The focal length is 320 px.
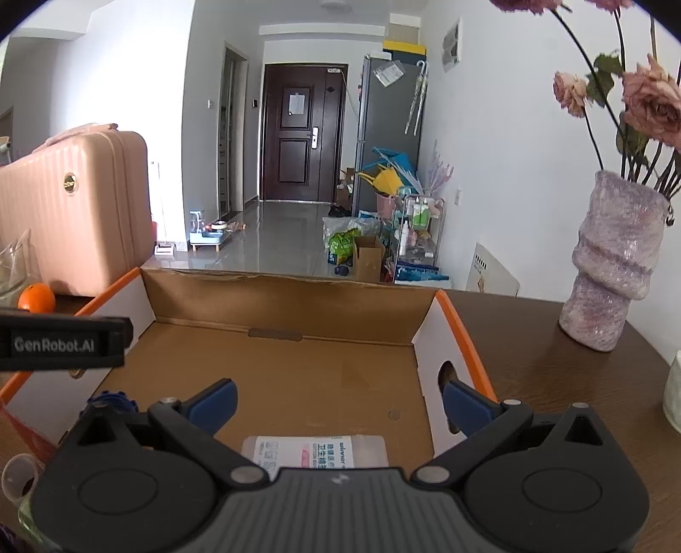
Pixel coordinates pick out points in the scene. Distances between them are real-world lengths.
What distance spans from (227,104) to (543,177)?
3449mm

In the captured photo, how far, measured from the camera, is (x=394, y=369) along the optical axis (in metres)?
0.300

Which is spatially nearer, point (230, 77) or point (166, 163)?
point (166, 163)

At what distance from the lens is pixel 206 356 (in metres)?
0.293

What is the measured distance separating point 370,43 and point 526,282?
13.889 ft

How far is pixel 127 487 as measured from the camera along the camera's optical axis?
1.69 inches

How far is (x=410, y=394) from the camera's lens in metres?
0.271

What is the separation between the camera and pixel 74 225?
29.2 centimetres

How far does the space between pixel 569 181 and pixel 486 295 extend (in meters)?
0.557

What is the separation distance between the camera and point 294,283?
0.305m

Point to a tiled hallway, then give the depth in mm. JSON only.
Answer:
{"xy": [281, 238], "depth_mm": 3089}

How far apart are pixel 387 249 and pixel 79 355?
7.177ft

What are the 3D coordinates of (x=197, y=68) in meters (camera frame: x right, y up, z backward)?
(-1.254, 2.088, -1.960)

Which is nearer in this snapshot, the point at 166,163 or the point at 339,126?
the point at 166,163

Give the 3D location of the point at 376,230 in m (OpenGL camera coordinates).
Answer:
(0.285, 0.619, -2.489)

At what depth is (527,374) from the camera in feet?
0.995

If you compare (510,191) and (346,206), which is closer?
(510,191)

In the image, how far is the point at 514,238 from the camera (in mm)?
999
